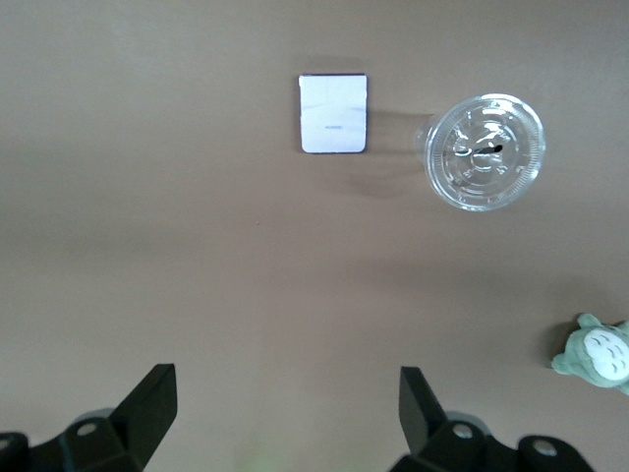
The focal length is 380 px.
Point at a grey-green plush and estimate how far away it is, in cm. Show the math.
Pixel: (595, 354)
Endpoints: (588, 382), (606, 324)
Size in pixels = √((606 - 588)² + (382 - 324)²) = 61 px
Real size ≈ 8.0 cm
Depth = focal length · real size / size in pixels = 380 · 8.0 / 61 = 49.8 cm
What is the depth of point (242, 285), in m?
0.52
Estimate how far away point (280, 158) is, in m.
0.46
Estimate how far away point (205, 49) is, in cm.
42.4
